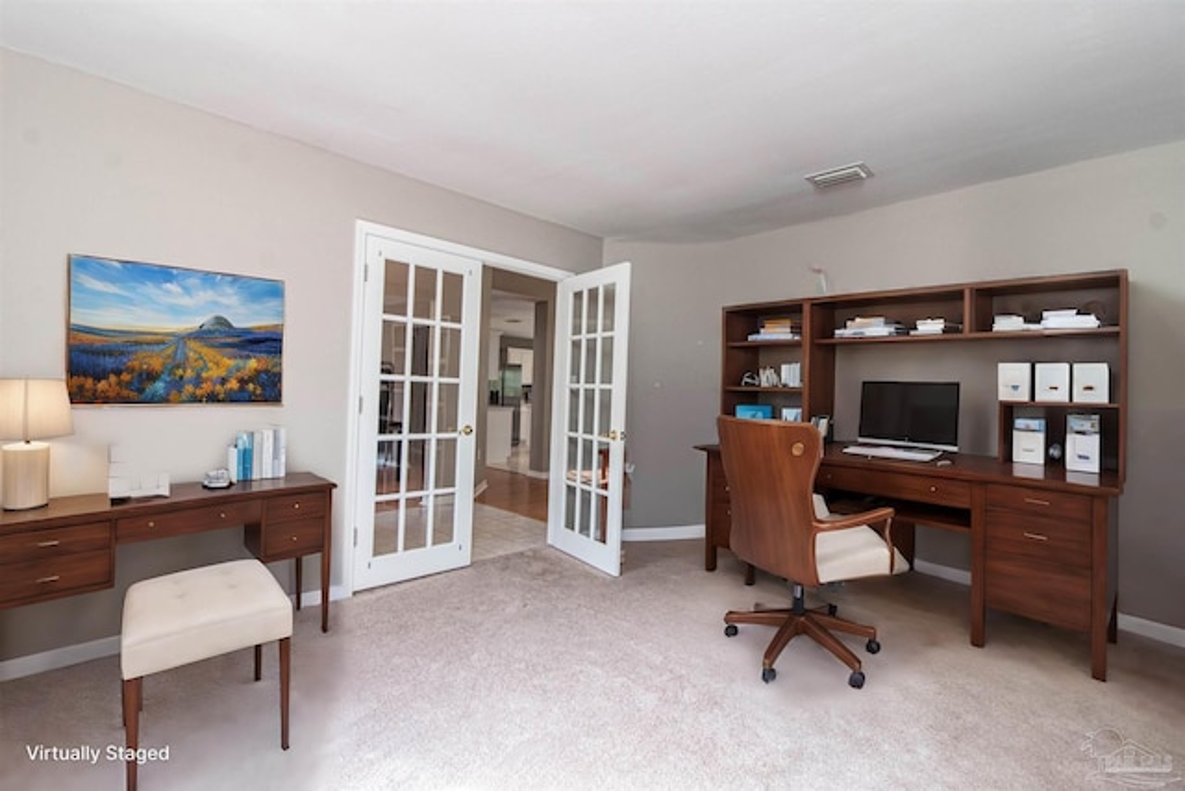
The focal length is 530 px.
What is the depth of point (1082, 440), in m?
2.684
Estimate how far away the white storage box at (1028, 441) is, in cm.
286.0
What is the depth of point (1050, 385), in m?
2.766
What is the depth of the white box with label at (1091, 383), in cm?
265.0
